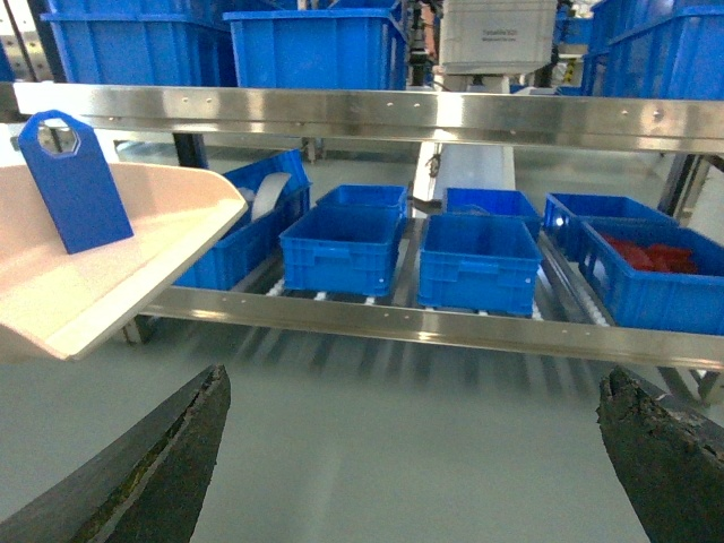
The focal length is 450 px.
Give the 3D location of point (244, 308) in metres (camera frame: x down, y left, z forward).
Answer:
(0.080, 0.355, 1.285)

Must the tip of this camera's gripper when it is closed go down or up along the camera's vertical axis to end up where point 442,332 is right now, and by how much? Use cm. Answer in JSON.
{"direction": "down", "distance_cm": 11.7}

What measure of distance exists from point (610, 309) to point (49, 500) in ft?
4.49

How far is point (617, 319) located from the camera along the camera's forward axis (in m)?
1.19

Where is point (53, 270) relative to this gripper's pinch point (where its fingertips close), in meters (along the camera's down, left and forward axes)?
(-0.029, 0.220, 0.200)

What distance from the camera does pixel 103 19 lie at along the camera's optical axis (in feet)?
3.34

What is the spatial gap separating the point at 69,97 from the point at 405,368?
1208 mm

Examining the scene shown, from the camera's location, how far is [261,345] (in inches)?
64.97

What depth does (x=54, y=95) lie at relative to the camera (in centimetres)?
109.3

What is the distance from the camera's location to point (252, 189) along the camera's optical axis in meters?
1.69

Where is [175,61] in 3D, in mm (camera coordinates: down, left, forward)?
(-506, 450, 1047)

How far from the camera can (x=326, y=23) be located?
94.4 centimetres

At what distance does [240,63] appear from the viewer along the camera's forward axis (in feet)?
3.29

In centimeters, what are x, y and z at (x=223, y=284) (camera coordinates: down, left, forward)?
(1.3, 42.2, 130.4)

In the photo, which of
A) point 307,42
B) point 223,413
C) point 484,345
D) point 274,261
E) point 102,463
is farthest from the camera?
point 274,261

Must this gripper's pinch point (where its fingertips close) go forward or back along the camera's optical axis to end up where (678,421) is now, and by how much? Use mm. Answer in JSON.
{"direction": "back", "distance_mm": 23}

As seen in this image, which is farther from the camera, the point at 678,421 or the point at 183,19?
the point at 183,19

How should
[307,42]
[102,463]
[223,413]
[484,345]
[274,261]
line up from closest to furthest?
[102,463]
[223,413]
[307,42]
[484,345]
[274,261]

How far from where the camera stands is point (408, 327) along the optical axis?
4.032 feet

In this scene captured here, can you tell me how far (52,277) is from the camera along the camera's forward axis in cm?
29.3

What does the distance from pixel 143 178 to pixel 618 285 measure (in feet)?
3.88

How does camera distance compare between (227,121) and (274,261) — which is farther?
(274,261)

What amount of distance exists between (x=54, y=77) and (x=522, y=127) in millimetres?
1216

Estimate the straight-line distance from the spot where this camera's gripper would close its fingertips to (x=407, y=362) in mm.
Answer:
1492

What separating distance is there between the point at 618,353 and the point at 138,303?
120.9 cm

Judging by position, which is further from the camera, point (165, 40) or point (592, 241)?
point (592, 241)

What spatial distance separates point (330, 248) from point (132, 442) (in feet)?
3.85
